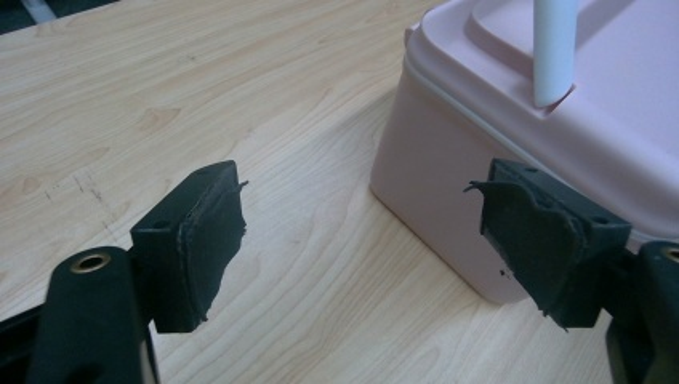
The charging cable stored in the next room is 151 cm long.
Prompt: Looking at this photo, is the box at (x=513, y=151) farther from the camera than the surface at (x=649, y=162)? (yes/no)
Response: Yes.

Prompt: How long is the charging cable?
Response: 151 cm

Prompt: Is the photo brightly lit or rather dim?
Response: Rather dim

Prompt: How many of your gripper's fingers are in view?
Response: Two

Prompt: What distance is there between the surface at (x=444, y=90) and the box at (x=513, y=151), in cm?
Response: Approximately 5 cm.

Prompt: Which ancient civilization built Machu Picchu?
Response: The Inca

Prompt: Can you tell how far the surface at (x=372, y=221) is from the camera, in cm?
Response: Approximately 28 cm.

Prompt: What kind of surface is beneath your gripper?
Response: Light wood-grain surface

